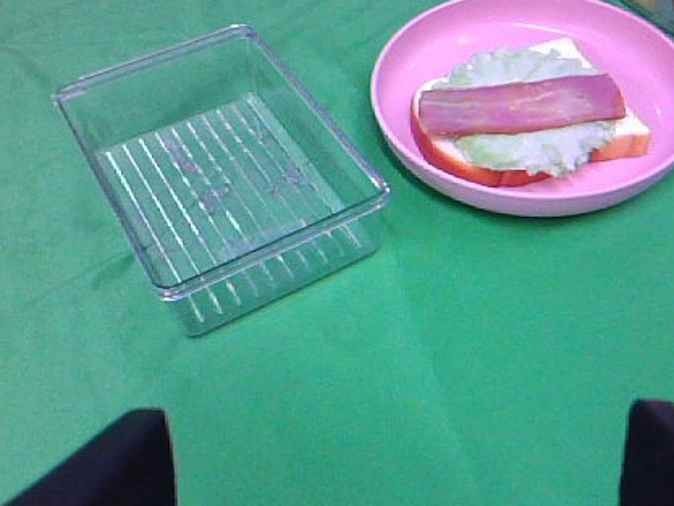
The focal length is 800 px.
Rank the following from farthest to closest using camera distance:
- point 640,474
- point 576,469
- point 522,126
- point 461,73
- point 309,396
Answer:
point 461,73 → point 522,126 → point 309,396 → point 576,469 → point 640,474

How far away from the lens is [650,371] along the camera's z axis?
0.402 m

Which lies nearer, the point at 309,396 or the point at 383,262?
the point at 309,396

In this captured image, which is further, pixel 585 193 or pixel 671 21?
pixel 671 21

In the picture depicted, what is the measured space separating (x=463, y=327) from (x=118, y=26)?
38.3 centimetres

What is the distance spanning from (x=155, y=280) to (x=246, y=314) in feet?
0.203

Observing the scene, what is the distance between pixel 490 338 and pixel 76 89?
0.980 feet

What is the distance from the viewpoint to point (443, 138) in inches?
19.34

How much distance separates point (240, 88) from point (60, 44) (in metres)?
0.160

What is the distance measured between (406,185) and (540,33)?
17.2cm

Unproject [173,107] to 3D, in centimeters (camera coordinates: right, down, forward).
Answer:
(-11.0, -9.9, 55.2)

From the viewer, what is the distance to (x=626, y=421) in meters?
0.386

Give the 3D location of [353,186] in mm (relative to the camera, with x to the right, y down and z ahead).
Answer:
(10, -39, 470)

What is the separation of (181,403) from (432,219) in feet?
0.594

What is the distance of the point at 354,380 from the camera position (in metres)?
0.414

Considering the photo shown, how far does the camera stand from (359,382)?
0.413 metres

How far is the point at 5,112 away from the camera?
57.7cm

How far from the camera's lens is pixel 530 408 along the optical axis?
0.395 metres

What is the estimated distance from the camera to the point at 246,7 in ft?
2.115

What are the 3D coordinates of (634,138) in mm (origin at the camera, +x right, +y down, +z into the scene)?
(186, -72, 488)

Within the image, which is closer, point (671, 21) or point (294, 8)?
point (671, 21)

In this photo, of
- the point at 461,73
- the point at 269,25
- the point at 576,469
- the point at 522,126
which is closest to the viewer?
the point at 576,469

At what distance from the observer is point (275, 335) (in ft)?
1.429
